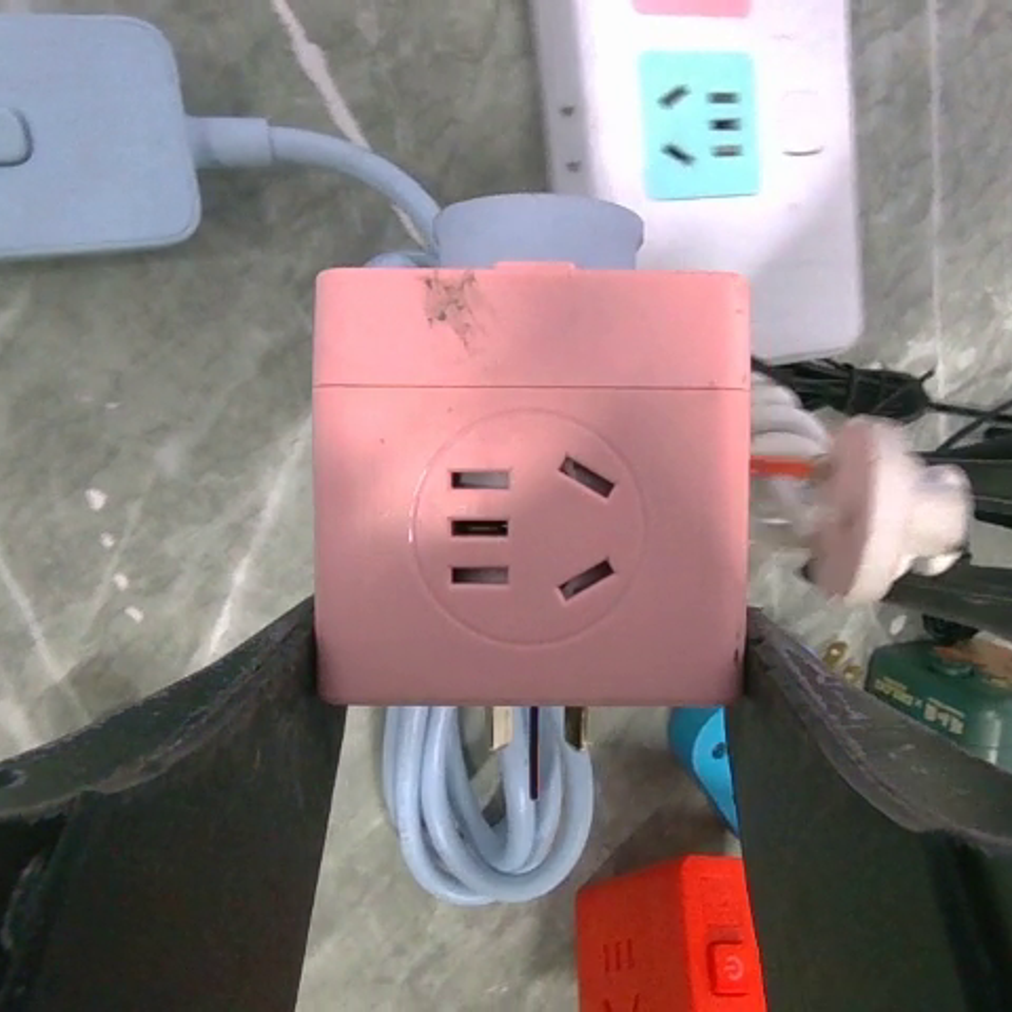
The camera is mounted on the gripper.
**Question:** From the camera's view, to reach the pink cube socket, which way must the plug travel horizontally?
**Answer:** Left.

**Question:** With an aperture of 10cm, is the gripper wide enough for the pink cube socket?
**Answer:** Yes.

